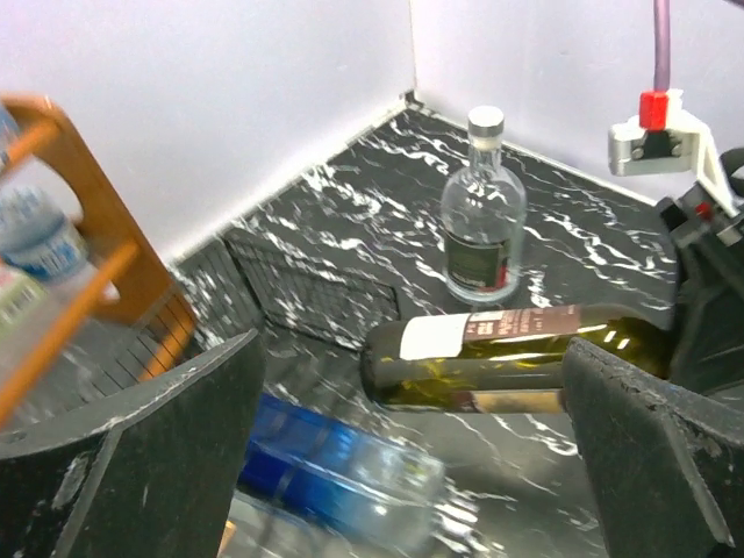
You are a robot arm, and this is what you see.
I want to know the distance between the gripper fingertips and the label at (476, 260). No need to be exact.
415 millimeters
Lateral shift needed to align the end effector with the bottle at (483, 200)? No need to be exact.
right by 68 millimeters
What is the projected distance from the fingertips to the bottle at (483, 200) along the approach direction? No need to be exact.
308 millimeters
